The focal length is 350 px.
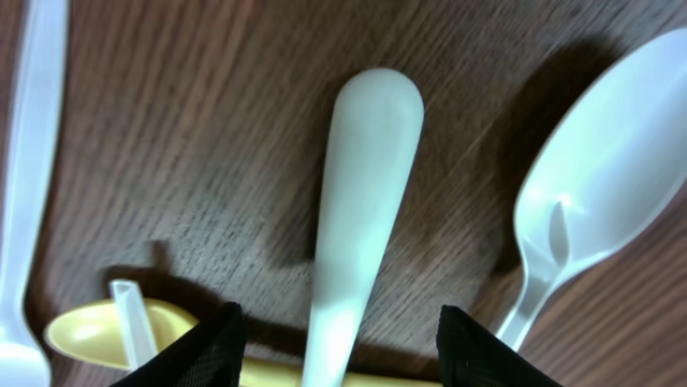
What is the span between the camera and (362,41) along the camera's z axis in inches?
3.38

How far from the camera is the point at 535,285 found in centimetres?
9.5

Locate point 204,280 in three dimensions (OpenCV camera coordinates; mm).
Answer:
(-44, 29, 113)

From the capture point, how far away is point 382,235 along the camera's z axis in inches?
3.82

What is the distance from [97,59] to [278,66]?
48 millimetres

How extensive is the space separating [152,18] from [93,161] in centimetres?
4.5

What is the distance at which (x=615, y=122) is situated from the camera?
0.261ft

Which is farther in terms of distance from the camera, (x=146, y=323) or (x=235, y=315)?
(x=146, y=323)

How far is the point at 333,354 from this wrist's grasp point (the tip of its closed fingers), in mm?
21

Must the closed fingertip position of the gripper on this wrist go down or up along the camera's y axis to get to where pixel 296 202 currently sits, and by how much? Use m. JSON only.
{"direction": "up", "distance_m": 0.032}

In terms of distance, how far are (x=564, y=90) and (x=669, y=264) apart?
2.60 inches

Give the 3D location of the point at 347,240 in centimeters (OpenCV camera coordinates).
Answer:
(0.2, 1.3, 9.6)

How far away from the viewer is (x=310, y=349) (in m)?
0.111

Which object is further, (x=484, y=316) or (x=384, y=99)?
(x=484, y=316)

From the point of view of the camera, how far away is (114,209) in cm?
10.6

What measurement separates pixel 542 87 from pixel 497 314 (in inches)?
2.81

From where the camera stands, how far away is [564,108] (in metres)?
0.089

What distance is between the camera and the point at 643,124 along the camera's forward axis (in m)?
0.081

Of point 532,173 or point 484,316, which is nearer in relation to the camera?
point 532,173

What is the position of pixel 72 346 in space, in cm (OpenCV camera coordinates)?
(-8.6, 5.0, 11.1)

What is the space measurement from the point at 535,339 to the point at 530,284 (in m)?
0.035

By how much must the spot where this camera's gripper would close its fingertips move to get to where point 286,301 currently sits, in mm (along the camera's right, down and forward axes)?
(-18, 1, 20)

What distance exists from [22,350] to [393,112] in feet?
0.478

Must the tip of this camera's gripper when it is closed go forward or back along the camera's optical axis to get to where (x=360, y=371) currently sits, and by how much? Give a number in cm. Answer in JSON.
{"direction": "forward", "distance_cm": 3.0}

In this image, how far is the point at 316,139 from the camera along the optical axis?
0.095 m
